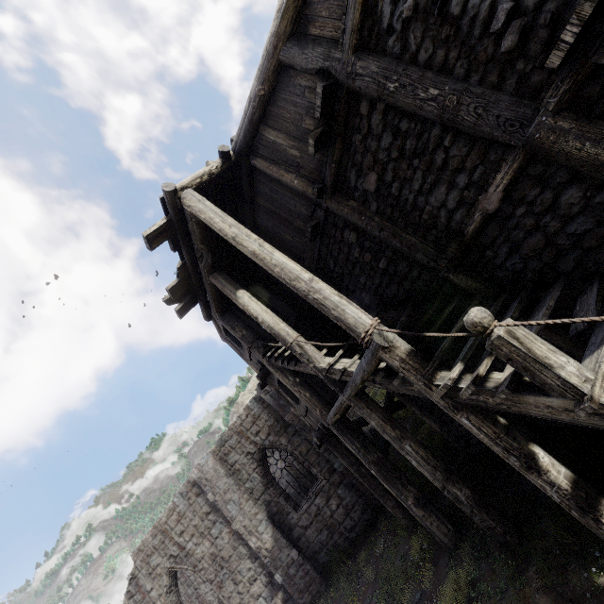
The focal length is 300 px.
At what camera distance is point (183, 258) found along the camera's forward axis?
8273 mm

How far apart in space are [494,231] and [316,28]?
13.9ft

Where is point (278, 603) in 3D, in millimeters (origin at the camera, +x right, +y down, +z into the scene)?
(-968, 12621, 12641)

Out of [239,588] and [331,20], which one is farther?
[239,588]

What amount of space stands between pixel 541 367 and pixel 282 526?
1437cm

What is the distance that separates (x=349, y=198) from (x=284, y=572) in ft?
49.1

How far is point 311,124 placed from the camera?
19.3 feet

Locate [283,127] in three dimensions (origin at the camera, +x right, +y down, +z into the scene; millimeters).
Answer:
(-391, -3696, 6410)

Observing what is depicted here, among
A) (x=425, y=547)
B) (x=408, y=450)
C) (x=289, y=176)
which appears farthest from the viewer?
(x=425, y=547)

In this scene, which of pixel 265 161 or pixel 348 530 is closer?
pixel 265 161

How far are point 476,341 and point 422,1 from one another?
438cm

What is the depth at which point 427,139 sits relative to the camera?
4547 mm

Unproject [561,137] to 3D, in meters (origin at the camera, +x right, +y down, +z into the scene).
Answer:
(2.90, -1.84, 3.38)

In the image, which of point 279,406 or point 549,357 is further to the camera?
point 279,406

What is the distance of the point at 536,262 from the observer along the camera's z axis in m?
4.48

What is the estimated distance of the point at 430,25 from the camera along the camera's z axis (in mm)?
3762

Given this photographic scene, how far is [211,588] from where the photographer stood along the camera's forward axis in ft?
43.6

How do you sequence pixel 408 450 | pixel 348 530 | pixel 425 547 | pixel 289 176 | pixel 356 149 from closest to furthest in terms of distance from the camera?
pixel 356 149 → pixel 408 450 → pixel 289 176 → pixel 425 547 → pixel 348 530

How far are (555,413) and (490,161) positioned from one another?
10.6 ft

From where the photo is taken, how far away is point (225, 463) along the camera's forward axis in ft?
48.3

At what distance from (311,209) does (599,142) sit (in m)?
4.94

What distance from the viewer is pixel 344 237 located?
7.01 m

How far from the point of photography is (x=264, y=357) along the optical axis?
932cm
